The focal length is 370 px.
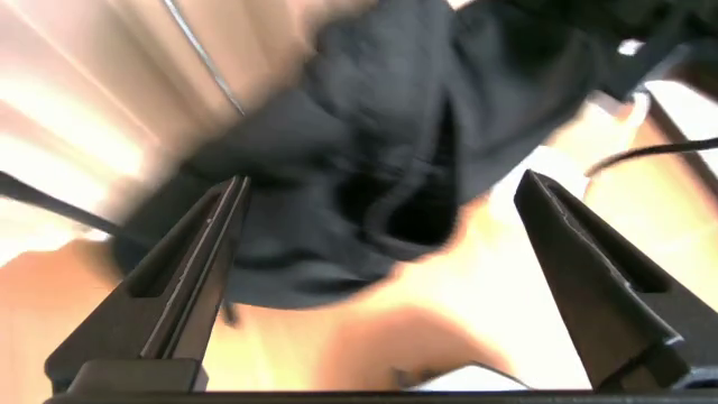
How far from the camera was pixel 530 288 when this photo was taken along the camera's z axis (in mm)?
1184

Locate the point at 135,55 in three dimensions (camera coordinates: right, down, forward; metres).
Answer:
(-0.451, -0.296, 0.744)

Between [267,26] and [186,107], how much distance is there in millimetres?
291

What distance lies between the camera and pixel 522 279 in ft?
3.890

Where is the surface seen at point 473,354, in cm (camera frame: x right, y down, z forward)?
(35.8, 46.6, 110.5)

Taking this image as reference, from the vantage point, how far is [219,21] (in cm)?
76.3

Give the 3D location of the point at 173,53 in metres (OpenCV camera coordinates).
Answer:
(-0.389, -0.314, 0.778)

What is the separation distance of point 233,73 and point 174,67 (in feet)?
0.458

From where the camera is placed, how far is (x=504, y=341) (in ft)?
3.706

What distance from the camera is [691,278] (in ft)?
3.912

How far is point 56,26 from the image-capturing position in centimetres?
61.4

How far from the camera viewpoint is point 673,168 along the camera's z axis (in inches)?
53.30

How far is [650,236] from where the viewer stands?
4.147 feet

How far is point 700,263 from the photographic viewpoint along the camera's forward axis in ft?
3.985
